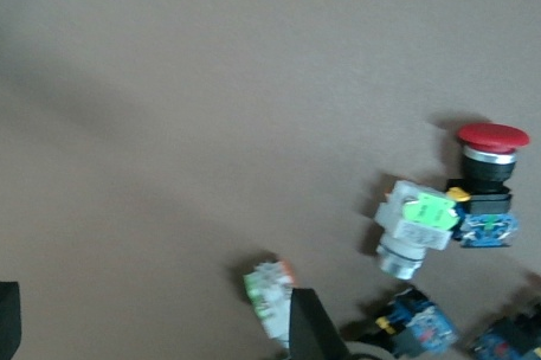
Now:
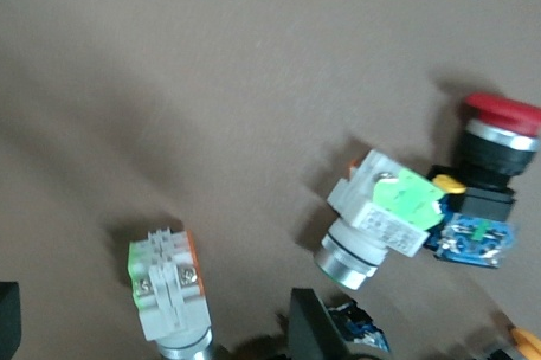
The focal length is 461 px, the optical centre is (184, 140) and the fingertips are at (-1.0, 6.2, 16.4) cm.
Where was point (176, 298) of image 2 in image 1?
[284, 307]
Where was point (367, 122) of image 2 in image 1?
[391, 161]
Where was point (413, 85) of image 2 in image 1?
[419, 129]
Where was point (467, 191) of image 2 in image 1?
[471, 198]
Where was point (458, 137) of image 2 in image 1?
[461, 157]
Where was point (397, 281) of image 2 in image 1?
[442, 266]
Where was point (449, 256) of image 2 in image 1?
[471, 244]
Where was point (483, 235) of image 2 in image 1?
[493, 224]
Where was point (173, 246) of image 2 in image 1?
[275, 273]
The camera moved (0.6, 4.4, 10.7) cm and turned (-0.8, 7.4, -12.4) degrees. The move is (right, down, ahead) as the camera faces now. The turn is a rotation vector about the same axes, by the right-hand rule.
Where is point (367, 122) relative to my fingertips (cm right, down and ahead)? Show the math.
In image 1: (391, 161)
Lens distortion: small
With the camera's turn undone = (391, 161) rotated by (0.8, -7.4, 12.4) degrees = (315, 189)
Parallax in y = 189 - 122 = 67 px
Pixels from centre = 189 - 140 = 49 px
Depth = (focal length × move down - pixels from centre × move ahead) / parallax = (461 × 4.4 - 49 × 10.7) / 67 = (2028.4 - 524.3) / 67 = 1504.1 / 67 = 22.4 cm
Right of the camera = (x - centre x) × depth / focal length = (367 - 184) × 22.4 / 461 = 8.9 cm
Down from the camera = (y - centre y) × depth / focal length = (122 - 140) × 22.4 / 461 = -0.9 cm
Offset = (right, down, depth) - fingertips = (8.9, -0.9, 22.4) - (-1.0, 6.2, 16.4) = (9.9, -7.1, 6.0) cm
Would the fingertips close on that exact spot? no
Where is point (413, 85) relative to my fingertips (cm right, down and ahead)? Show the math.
In image 1: (419, 129)
Lens distortion: small
With the camera's turn undone = (419, 129) rotated by (0.8, -7.4, 12.4) degrees = (346, 165)
Parallax in y = 165 - 85 = 80 px
Pixels from centre = 165 - 140 = 25 px
Depth = (focal length × move down - pixels from centre × move ahead) / parallax = (461 × 4.4 - 25 × 10.7) / 80 = (2028.4 - 267.5) / 80 = 1760.9 / 80 = 22.0 cm
Right of the camera = (x - centre x) × depth / focal length = (413 - 184) × 22.0 / 461 = 10.9 cm
Down from the camera = (y - centre y) × depth / focal length = (85 - 140) × 22.0 / 461 = -2.6 cm
Offset = (right, down, depth) - fingertips = (10.9, -2.6, 22.0) - (-1.0, 6.2, 16.4) = (11.9, -8.8, 5.6) cm
Would the fingertips close on that exact spot? no
